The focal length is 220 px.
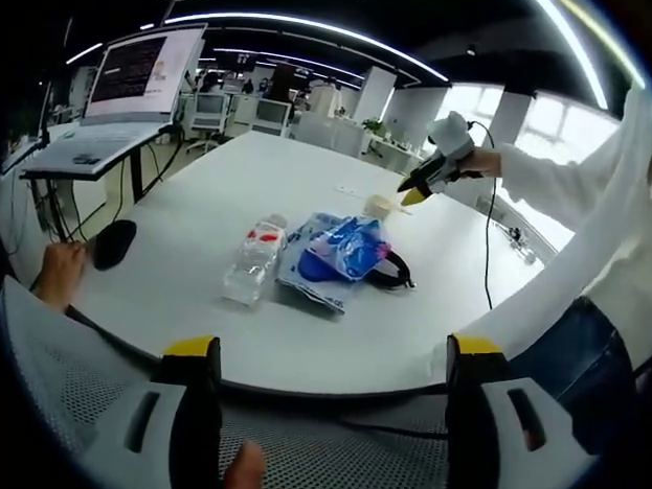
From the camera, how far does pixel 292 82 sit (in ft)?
8.667

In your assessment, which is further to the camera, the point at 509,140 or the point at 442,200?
the point at 509,140

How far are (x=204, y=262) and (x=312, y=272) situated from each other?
16.4 centimetres

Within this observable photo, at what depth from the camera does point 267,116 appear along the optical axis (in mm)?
2321

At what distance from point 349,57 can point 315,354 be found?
6.437 meters

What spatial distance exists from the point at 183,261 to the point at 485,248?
101.6 centimetres

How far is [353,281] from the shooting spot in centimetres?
33.6

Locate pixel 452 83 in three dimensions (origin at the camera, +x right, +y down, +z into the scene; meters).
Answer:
(2.671, -3.460, 3.169)

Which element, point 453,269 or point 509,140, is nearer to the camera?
point 453,269

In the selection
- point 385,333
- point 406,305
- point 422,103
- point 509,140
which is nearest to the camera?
point 385,333

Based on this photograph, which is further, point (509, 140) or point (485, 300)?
point (509, 140)

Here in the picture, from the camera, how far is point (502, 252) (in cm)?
84.1

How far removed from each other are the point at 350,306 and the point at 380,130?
389.7cm

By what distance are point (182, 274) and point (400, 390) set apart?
0.325 m

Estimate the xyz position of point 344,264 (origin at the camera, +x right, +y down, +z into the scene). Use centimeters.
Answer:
(2.9, 3.1, 33.5)

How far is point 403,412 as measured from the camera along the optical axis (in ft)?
0.647

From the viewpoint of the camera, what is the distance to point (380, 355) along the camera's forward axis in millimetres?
257

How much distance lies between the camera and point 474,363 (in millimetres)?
72

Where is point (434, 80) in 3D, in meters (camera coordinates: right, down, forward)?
(2.533, -3.874, 3.659)

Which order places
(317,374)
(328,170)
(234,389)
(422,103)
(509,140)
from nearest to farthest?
(234,389), (317,374), (328,170), (509,140), (422,103)

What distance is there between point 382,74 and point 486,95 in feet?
10.435

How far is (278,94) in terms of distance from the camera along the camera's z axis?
86.31 inches

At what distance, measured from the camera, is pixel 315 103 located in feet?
7.999
